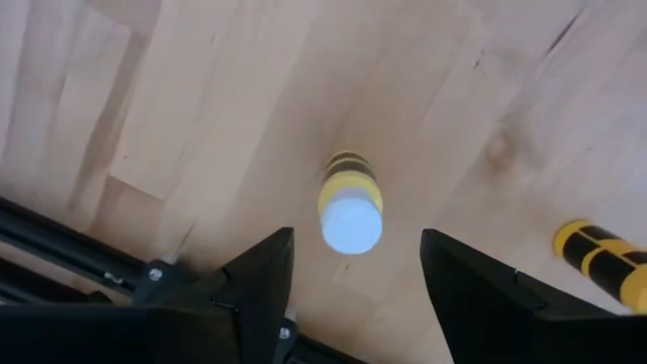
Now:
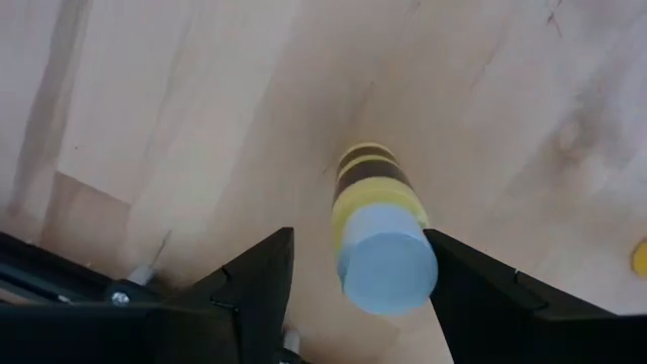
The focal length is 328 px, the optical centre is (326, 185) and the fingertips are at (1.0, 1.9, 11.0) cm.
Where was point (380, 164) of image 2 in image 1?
[356, 164]
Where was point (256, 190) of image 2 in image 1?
[263, 188]
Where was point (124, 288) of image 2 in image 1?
[159, 266]
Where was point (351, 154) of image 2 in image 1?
[335, 157]
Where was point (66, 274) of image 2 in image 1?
[110, 256]
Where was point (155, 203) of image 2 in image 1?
[183, 199]
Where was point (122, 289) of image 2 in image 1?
[158, 266]
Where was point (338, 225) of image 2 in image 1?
[320, 213]
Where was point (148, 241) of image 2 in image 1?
[176, 229]
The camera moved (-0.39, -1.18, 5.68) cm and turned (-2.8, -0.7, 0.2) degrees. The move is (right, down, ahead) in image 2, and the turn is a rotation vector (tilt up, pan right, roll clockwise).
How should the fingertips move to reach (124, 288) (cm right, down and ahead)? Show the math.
Same point in image 1: (159, 266)
Lens distortion: small
With the camera's turn undone = (159, 266) rotated by (2.8, 0.7, -0.2) degrees = (166, 249)
Shift in x = 166 - 124 = 42 px
Pixels from centre = 166 - 326 = -160 px
Depth = (focal length · move right - pixels from centre · move ahead) / shift = (328 · (-0.39) - (-160) · 5.68) / 42 = (-127.92 - (-908.8)) / 42 = 780.88 / 42 = 18.6 cm
Right of the camera ≈ -11.6 cm
Down from the camera ≈ 5.9 cm
From the fingertips = (right, down, depth) - fingertips = (-11.6, 5.9, 18.6) - (1.0, 1.9, 11.0) = (-12.6, 4.0, 7.6) cm
If I closed now, would that point be between the fingertips? no
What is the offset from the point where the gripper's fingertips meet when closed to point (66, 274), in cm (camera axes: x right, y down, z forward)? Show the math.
Same point in image 1: (110, 256)
Lens distortion: small
With the camera's turn undone = (110, 256) rotated by (2.8, 0.7, -0.2) degrees = (118, 240)
Shift in x = 118 - 66 = 52 px
Pixels from centre = 118 - 326 = -208 px
Depth = (focal length · move right - pixels from centre · move ahead) / shift = (328 · (-0.39) - (-208) · 5.68) / 52 = (-127.92 - (-1181.44)) / 52 = 1053.52 / 52 = 20.3 cm
Right of the camera ≈ -16.4 cm
Down from the camera ≈ 5.6 cm
From the fingertips = (right, down, depth) - fingertips = (-16.4, 5.6, 20.3) - (1.0, 1.9, 11.0) = (-17.4, 3.7, 9.3) cm
If I closed now, would that point be between the fingertips? no
